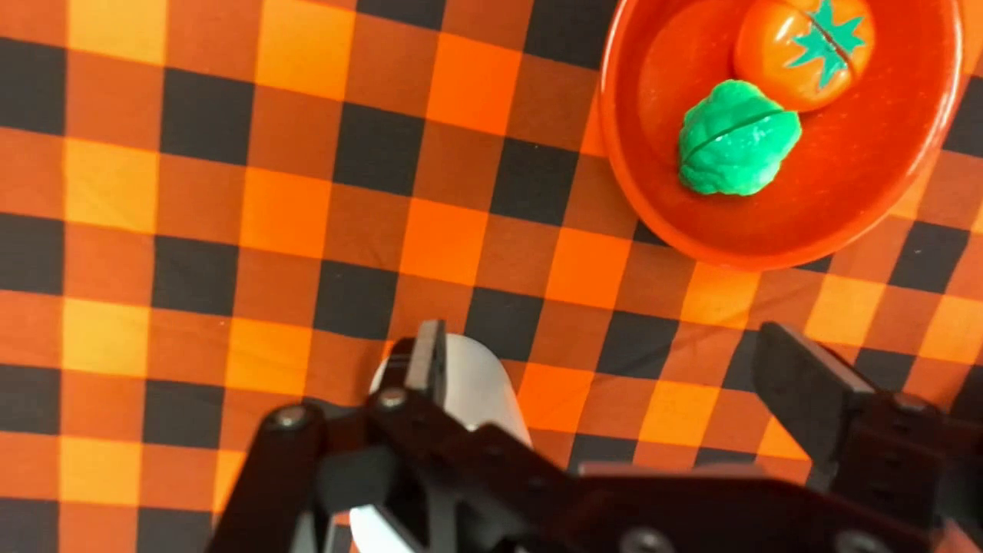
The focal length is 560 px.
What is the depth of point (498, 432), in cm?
9.8
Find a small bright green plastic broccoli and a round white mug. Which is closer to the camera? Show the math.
Small bright green plastic broccoli: pixel (739, 139), depth ≈ 24.9 cm
Round white mug: pixel (480, 377), depth ≈ 27.8 cm
Compare the depths: 24.9 < 27.8
Closer: small bright green plastic broccoli
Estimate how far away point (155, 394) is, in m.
0.314
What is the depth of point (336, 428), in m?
0.112
